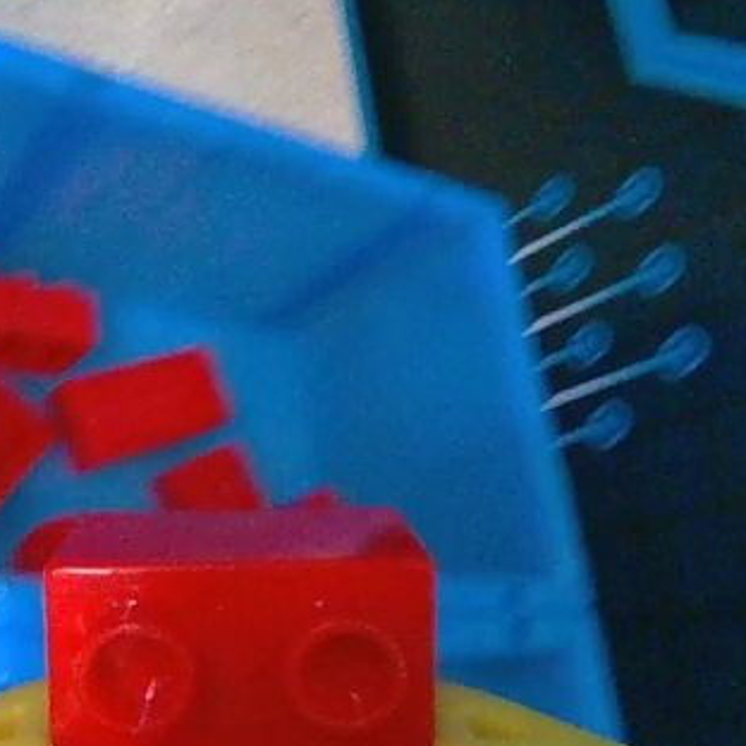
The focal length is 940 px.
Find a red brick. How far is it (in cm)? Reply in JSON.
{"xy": [240, 728], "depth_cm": 7.6}
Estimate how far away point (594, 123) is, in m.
0.418
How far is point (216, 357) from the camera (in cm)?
39.2
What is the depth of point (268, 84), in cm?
47.6
